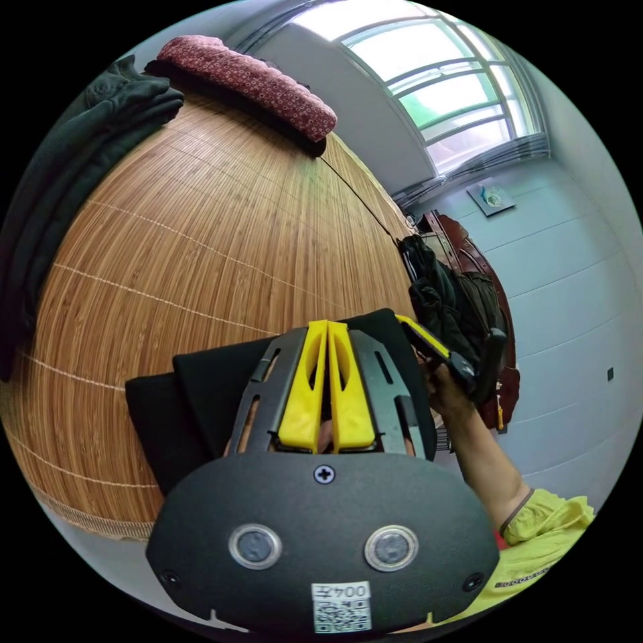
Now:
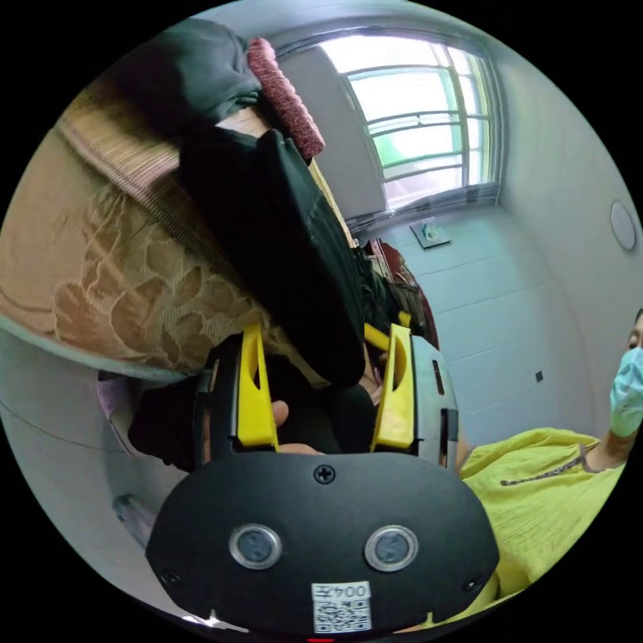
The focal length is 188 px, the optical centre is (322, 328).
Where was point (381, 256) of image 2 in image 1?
[441, 232]
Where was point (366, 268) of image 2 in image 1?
[428, 263]
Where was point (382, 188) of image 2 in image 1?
[425, 152]
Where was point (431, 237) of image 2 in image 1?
[493, 202]
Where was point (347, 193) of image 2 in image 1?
[388, 165]
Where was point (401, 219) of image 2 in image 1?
[455, 184]
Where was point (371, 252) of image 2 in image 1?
[429, 229]
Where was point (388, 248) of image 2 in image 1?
[447, 220]
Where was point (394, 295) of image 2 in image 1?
[466, 293]
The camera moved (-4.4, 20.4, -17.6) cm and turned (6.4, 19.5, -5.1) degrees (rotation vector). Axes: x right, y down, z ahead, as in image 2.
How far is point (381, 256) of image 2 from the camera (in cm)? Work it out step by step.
Match in image 1: (441, 232)
Lens distortion: too large to triangulate
Estimated depth ≈ 250.3 cm
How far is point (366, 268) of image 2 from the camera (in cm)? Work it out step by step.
Match in image 1: (428, 263)
Lens distortion: too large to triangulate
Estimated depth ≈ 117.8 cm
